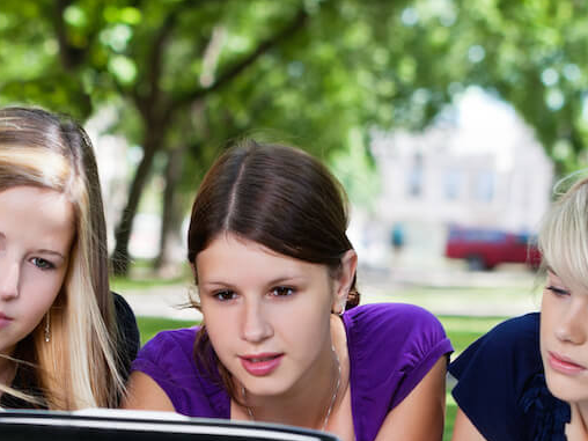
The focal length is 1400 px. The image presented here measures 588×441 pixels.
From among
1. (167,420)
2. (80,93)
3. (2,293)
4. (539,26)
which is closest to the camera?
(167,420)

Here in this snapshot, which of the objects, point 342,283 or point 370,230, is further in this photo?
point 370,230

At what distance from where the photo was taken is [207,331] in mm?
3413

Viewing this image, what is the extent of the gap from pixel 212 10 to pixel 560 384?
2198 cm

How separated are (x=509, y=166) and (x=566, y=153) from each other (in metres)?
42.7

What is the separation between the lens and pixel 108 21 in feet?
62.6

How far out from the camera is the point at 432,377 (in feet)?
11.8

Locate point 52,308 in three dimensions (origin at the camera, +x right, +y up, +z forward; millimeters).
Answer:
(-614, -223, 3524)

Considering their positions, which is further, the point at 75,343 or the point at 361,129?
the point at 361,129

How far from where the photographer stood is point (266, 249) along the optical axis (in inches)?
128

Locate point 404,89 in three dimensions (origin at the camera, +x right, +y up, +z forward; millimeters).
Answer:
(2853, 3384, 36962)

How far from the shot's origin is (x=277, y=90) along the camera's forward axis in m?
32.7

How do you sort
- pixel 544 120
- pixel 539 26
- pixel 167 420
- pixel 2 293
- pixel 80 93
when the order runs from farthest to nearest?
pixel 544 120
pixel 539 26
pixel 80 93
pixel 2 293
pixel 167 420

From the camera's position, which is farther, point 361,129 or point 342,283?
point 361,129

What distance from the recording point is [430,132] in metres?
43.1

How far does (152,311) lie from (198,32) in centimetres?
852

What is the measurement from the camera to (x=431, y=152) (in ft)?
251

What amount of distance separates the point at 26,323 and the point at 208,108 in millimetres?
30751

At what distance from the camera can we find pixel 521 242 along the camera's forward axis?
4807cm

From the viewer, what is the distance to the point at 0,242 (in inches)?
129

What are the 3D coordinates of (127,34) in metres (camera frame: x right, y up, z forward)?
(-2.32, 2.59, 19.59)

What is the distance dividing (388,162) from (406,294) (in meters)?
49.9

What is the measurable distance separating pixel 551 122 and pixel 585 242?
34.9 metres
